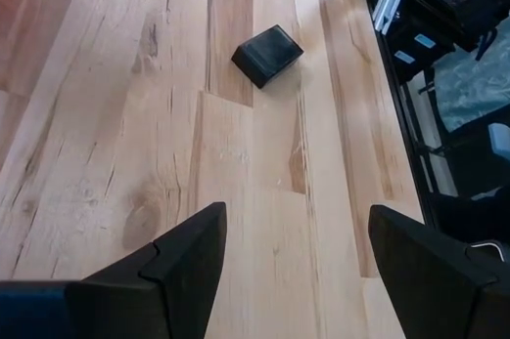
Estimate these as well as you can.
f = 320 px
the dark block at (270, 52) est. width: 3.5 centimetres
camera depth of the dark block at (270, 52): 25.9 centimetres
